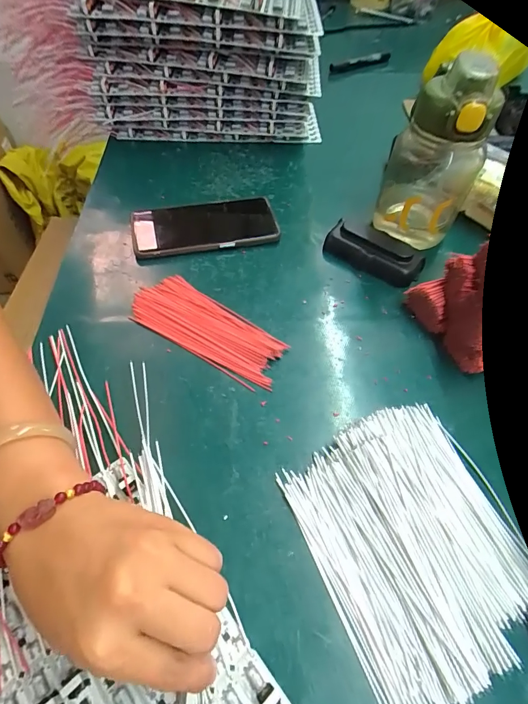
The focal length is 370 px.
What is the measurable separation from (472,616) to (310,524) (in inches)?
4.22

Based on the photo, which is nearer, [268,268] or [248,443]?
[248,443]

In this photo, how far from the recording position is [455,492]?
26.9cm

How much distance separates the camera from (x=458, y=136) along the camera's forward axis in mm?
318

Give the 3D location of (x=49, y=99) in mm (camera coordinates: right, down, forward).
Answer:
(-300, -353, 523)

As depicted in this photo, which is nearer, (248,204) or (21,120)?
(248,204)

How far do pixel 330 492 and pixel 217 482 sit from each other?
3.26 inches

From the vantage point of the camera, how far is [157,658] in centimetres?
17.5

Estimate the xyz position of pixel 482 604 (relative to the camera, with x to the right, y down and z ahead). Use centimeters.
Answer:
(13.4, 15.4, 22.9)

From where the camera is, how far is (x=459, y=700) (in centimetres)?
20.7

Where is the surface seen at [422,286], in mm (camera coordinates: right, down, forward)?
(151, -62, 358)

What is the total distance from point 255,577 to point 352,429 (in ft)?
0.402

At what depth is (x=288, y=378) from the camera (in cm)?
33.4

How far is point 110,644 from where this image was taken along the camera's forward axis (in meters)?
0.159

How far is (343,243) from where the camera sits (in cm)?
40.5

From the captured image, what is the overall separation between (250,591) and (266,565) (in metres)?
0.018

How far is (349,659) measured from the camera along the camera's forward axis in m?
0.225

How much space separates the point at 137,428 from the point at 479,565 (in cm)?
26.0

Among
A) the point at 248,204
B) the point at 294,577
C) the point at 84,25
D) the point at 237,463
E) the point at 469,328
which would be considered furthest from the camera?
the point at 248,204

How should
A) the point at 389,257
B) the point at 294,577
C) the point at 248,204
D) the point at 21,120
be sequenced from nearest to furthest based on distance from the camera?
the point at 294,577
the point at 389,257
the point at 248,204
the point at 21,120

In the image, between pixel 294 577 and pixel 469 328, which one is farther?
pixel 469 328

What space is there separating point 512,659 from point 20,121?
152.2cm

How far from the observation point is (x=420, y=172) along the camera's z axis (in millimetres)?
424
